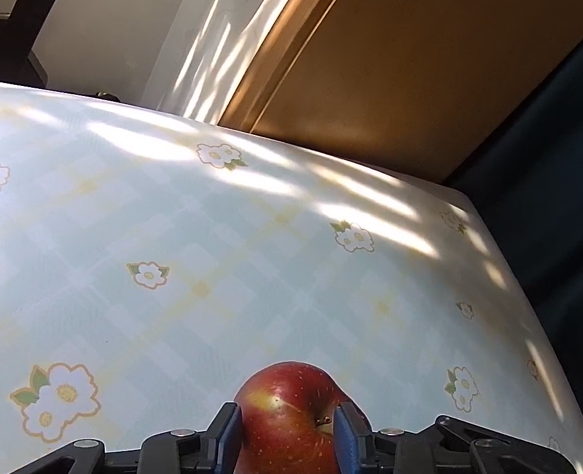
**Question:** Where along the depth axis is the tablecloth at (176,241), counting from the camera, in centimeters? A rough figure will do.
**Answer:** About 28 cm from the camera.

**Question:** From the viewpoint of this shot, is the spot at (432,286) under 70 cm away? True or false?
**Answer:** true

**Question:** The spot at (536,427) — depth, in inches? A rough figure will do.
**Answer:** Roughly 14 in.

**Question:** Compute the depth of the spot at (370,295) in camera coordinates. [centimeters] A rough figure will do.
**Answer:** Roughly 34 cm from the viewpoint.

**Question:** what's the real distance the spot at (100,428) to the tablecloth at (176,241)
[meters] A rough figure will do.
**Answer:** Approximately 0.13 m.

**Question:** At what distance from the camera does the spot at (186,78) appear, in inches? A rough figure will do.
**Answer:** Approximately 28 in.

